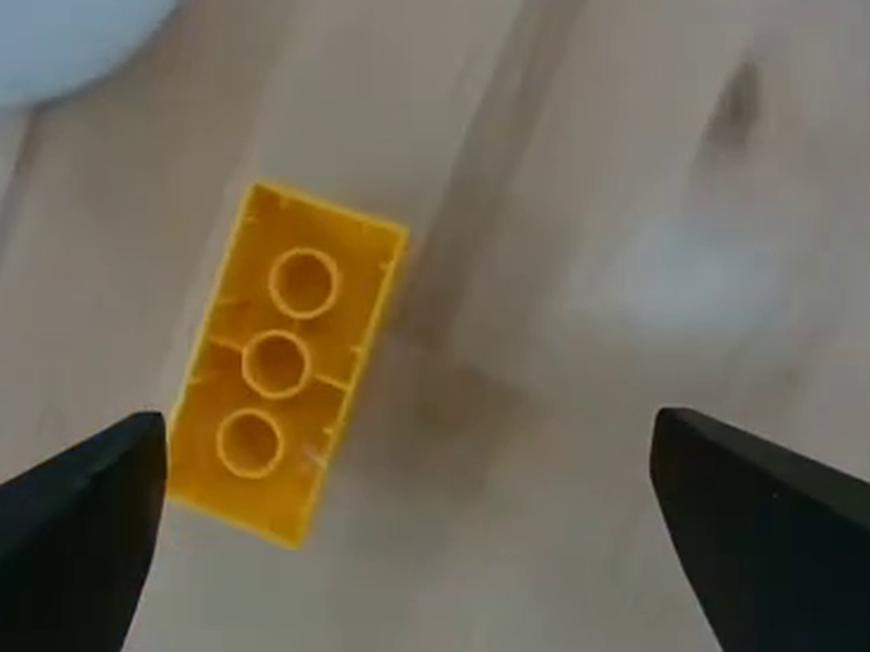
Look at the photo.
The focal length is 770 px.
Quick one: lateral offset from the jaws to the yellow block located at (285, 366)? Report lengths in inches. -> left: 0.8
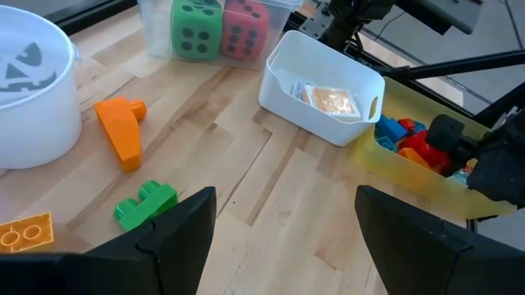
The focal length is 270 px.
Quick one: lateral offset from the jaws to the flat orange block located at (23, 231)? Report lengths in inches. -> left: 9.7
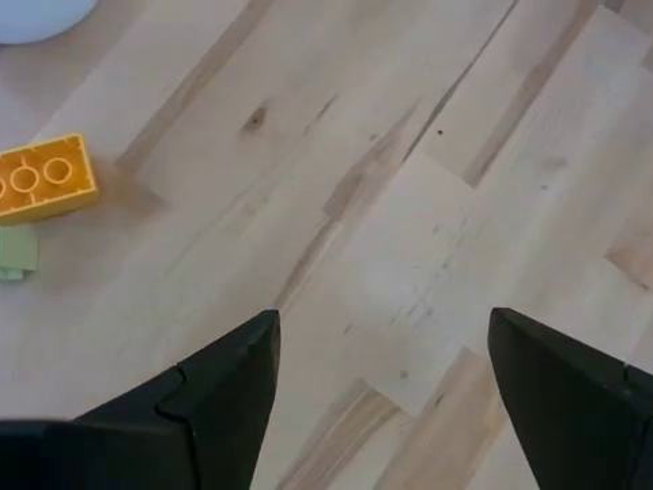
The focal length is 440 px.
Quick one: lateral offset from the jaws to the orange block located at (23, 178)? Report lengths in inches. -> left: 7.0
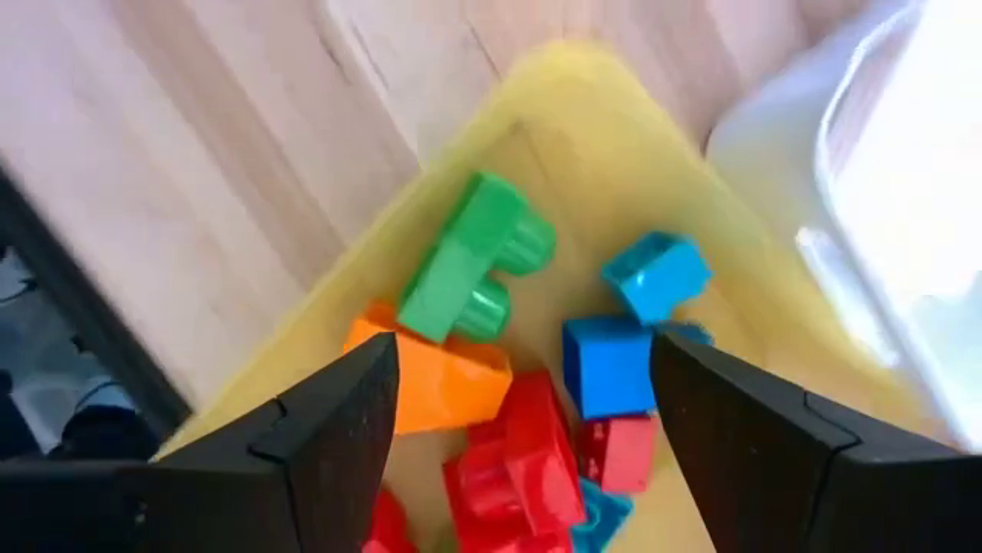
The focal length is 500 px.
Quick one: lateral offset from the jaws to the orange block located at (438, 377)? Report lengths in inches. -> left: 1.2
